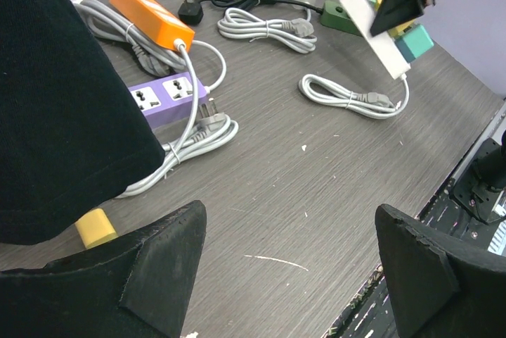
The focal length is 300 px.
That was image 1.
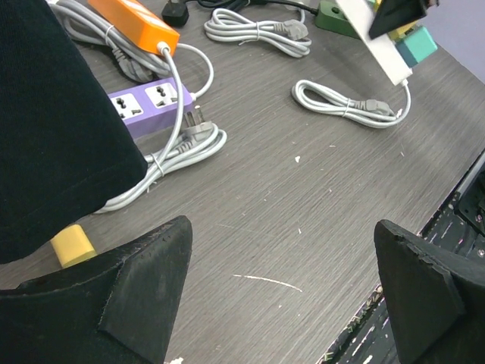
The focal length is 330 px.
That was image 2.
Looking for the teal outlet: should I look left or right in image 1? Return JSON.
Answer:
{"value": "right"}
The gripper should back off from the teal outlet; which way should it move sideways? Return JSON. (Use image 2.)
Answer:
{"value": "left"}
